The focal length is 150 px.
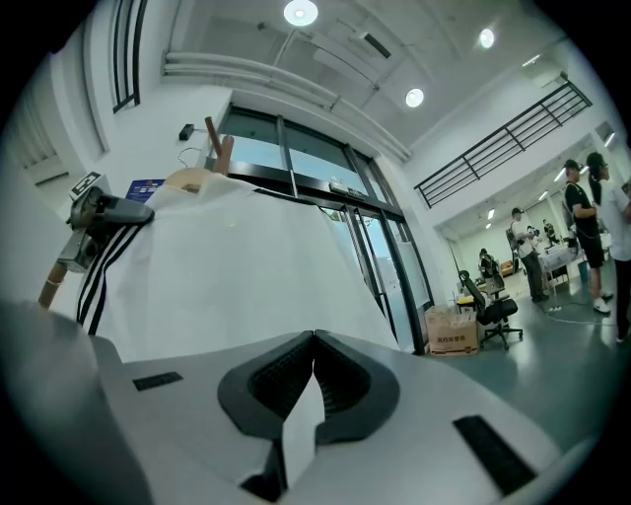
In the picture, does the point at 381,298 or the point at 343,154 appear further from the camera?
the point at 343,154

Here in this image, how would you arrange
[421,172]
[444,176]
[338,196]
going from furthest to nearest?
1. [421,172]
2. [444,176]
3. [338,196]

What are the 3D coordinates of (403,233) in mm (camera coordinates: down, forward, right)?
(-469, 2880, 1859)

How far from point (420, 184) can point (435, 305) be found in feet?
10.653

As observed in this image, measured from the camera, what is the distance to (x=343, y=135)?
9.045 ft

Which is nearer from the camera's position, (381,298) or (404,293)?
(381,298)

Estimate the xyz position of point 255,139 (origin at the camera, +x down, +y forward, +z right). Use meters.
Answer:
(-1.659, 1.733, -0.861)

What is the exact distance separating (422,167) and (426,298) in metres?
3.611

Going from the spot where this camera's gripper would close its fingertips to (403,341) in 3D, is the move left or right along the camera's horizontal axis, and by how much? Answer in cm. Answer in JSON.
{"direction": "right", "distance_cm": 123.3}

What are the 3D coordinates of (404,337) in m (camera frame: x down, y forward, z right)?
(1.171, 1.778, 1.258)

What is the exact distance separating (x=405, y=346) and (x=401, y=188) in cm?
314.7

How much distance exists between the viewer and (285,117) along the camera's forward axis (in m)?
2.164

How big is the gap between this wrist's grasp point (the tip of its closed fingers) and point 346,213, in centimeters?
195.1

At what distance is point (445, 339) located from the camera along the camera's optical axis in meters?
1.538

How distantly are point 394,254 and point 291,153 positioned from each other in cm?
222.1

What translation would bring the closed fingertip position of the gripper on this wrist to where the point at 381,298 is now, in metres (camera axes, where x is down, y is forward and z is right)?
(0.463, 1.564, 0.787)

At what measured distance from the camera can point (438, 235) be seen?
3227 mm

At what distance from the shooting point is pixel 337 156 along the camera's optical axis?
2760 mm

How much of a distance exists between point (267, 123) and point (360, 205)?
216.9 centimetres

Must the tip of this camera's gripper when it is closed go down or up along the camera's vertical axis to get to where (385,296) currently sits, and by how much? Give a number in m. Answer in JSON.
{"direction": "down", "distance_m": 0.452}

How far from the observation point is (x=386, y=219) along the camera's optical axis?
95.51 inches

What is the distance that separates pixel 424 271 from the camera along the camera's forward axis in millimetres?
2615

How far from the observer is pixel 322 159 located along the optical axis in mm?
2367

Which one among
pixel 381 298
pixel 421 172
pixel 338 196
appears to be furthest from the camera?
pixel 421 172

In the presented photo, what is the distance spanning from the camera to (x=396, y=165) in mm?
3625

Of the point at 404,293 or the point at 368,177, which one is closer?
the point at 404,293

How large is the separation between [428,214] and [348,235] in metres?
3.125
